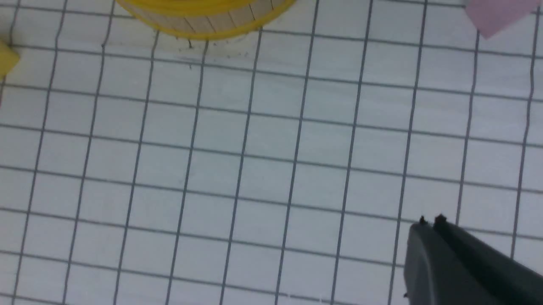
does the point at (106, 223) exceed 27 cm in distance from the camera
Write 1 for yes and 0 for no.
1
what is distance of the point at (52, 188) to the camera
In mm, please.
366 mm or so.
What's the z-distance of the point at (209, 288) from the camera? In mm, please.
I'd say 346 mm.
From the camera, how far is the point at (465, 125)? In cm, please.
Somewhere near 33.2 cm.
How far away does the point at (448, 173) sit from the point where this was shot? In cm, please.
The point at (448, 173) sits about 33.0 cm away.
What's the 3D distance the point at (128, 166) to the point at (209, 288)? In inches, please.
The distance is about 5.3 in.
